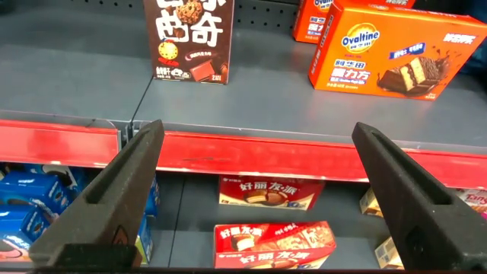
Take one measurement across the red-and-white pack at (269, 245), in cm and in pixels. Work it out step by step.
True span ≈ 23.6 cm
Edge pixels: (214, 245), (335, 245)
Span in pixels = 335 − 214 = 121 px
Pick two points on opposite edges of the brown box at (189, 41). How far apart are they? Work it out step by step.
True span ≈ 9.0 cm
Edge pixels: (149, 41), (230, 41)
Span in pixels = 230 − 149 = 81 px
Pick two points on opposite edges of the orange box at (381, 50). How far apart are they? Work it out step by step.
True span ≈ 17.7 cm
Edge pixels: (320, 42), (464, 62)
Span in pixels = √((464 − 320)² + (62 − 42)²) = 145 px
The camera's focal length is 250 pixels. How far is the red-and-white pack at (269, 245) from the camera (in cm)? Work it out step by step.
Distance = focal length × true span ÷ span in pixels = 250 × 23.6 ÷ 121 = 48.8 cm
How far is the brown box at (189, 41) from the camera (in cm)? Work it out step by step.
Distance = focal length × true span ÷ span in pixels = 250 × 9.0 ÷ 81 = 27.8 cm
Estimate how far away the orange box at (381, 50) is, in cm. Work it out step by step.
Distance = focal length × true span ÷ span in pixels = 250 × 17.7 ÷ 145 = 30.5 cm
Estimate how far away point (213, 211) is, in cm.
64.4
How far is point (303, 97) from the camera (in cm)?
31.2
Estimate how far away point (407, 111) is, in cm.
31.3
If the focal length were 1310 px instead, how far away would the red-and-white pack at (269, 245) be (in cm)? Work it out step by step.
Distance = focal length × true span ÷ span in pixels = 1310 × 23.6 ÷ 121 = 255.5 cm
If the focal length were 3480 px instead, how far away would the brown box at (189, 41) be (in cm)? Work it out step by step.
Distance = focal length × true span ÷ span in pixels = 3480 × 9.0 ÷ 81 = 386.7 cm
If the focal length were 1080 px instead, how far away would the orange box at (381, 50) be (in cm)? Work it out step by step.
Distance = focal length × true span ÷ span in pixels = 1080 × 17.7 ÷ 145 = 131.8 cm
